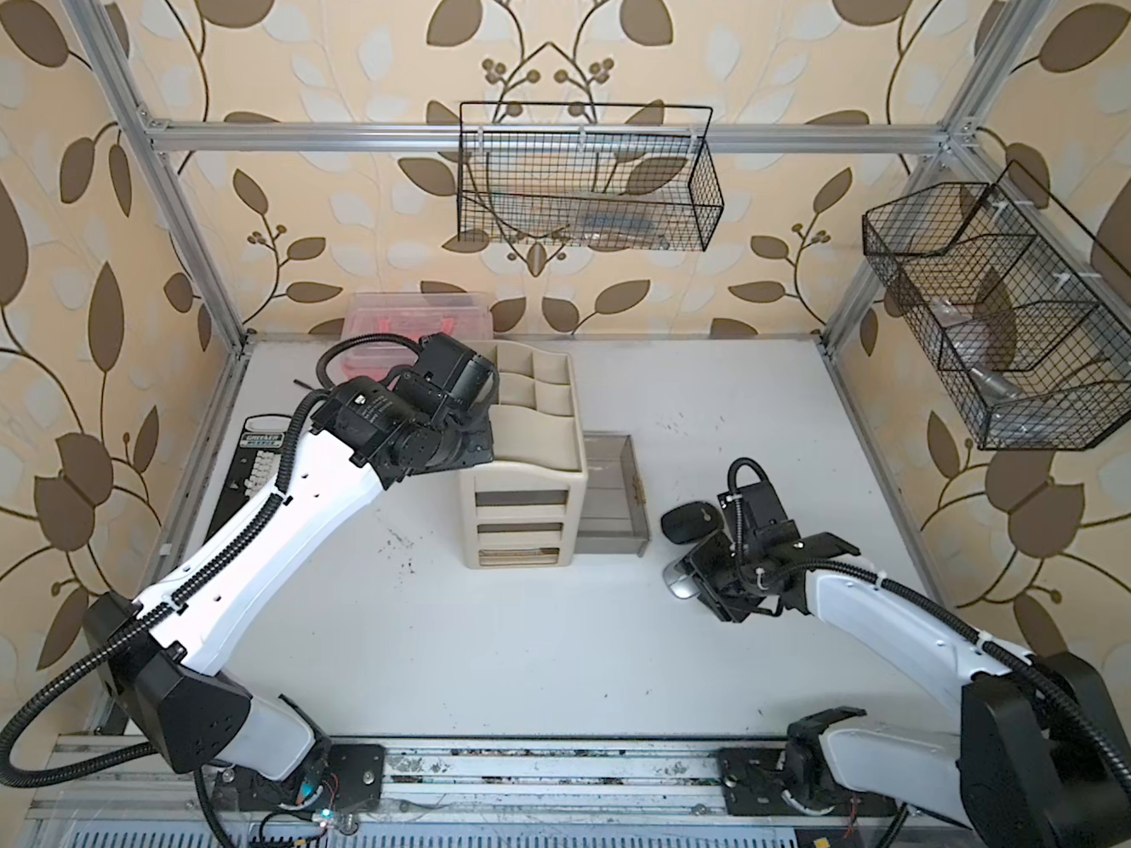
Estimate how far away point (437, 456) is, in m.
0.567
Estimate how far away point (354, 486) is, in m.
0.465
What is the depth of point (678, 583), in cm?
90.3
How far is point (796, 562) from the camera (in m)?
0.619
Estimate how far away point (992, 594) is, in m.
0.874
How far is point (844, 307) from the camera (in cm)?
120.1
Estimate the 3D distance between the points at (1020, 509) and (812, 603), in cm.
45.2
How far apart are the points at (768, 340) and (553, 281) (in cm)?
44.8
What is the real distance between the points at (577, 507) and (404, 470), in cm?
33.7
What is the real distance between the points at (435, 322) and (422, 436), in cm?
64.3
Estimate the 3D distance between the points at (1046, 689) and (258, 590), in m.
0.538
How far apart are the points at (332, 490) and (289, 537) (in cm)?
4.3
